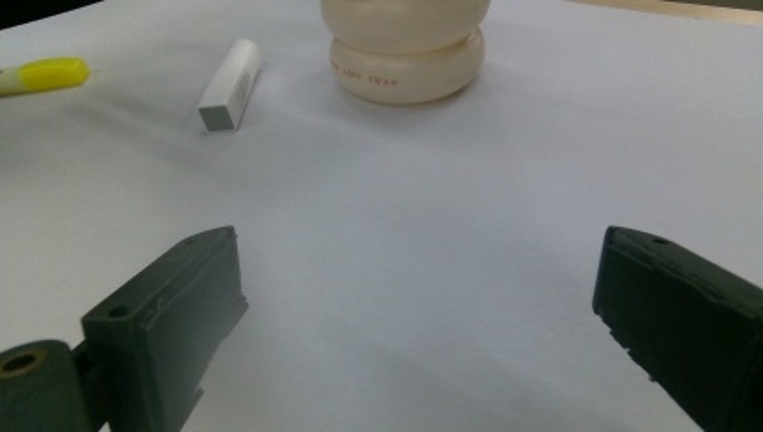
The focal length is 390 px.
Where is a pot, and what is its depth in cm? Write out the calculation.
Position in the image: (405, 60)
Opposite edges: (330, 52), (483, 52)
Span in pixels = 483 - 330 = 153 px
Actual span ≈ 9.5 cm
Distance from the camera = focal length * actual span / span in pixels = 390 * 9.5 / 153 = 24.2 cm
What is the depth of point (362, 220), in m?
0.180
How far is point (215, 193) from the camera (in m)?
0.201
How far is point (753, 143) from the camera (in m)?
0.197
